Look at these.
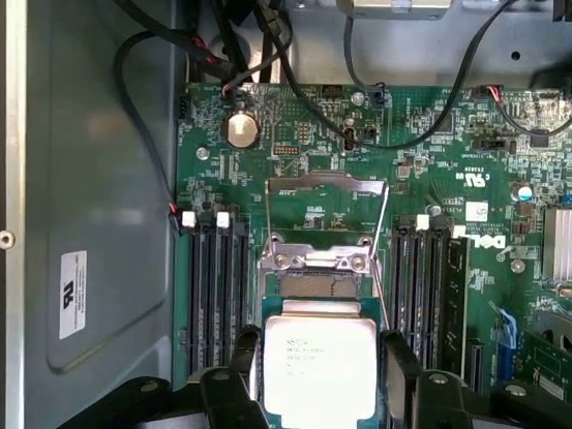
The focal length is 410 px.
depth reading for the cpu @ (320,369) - 13.6 cm.
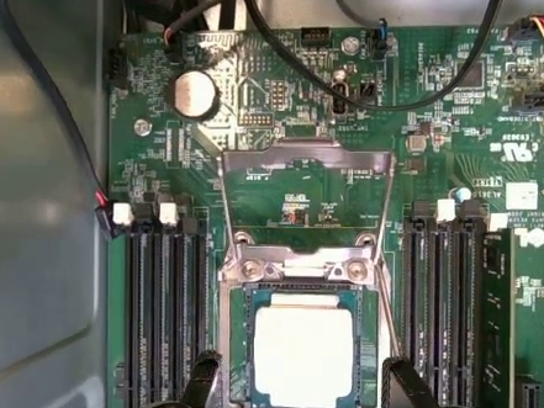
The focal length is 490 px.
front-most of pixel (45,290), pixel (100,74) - Pixel (45,290).
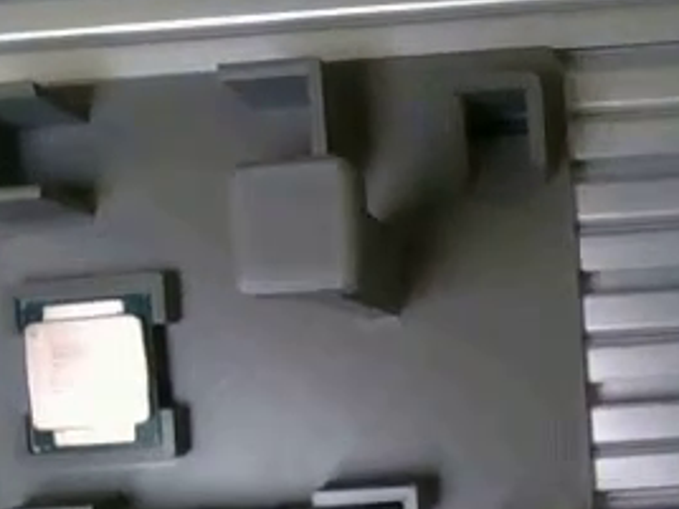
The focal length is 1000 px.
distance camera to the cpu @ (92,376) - 34.9 cm.
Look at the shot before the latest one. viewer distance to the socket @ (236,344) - 21.5 cm.
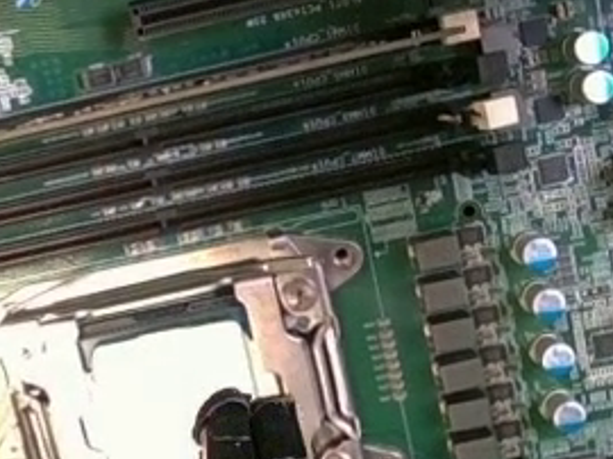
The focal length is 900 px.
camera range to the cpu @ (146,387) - 21.9 cm.
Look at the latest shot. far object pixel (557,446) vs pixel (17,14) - Pixel (557,446).
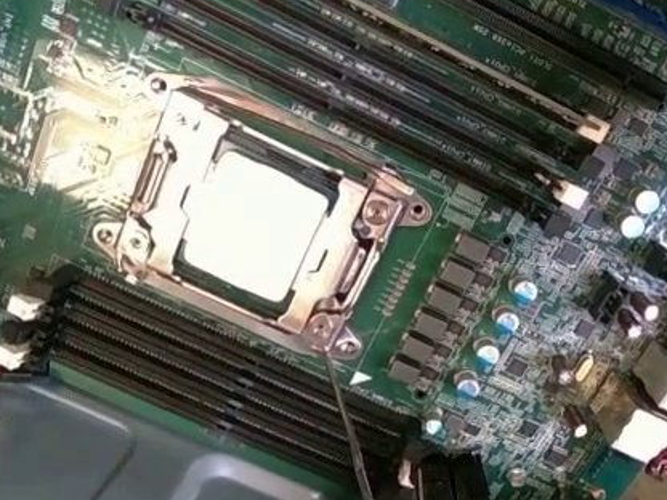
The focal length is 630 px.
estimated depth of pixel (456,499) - 12.0 cm.
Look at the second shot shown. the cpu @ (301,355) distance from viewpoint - 20.7 cm.
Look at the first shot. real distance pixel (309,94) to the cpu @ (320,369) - 17.0 cm.
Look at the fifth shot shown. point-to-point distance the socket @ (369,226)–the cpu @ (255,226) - 3.8 cm.
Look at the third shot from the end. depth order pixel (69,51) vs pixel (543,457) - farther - Pixel (69,51).
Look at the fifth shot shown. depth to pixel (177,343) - 23.5 cm.
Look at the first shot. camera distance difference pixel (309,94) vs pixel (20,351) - 14.5 cm.
